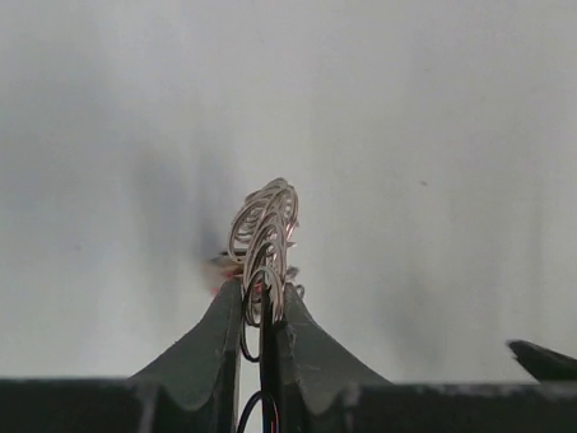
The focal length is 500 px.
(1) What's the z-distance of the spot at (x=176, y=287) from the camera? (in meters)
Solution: 0.328 meters
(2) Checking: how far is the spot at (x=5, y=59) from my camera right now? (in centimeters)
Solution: 28.7 centimeters
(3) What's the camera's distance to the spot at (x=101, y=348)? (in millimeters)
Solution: 312 millimeters
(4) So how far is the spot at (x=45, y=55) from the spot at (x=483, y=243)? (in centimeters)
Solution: 35.1 centimeters
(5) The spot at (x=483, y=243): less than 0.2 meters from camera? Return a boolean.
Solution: False
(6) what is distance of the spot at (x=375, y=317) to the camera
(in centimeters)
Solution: 38.3 centimeters
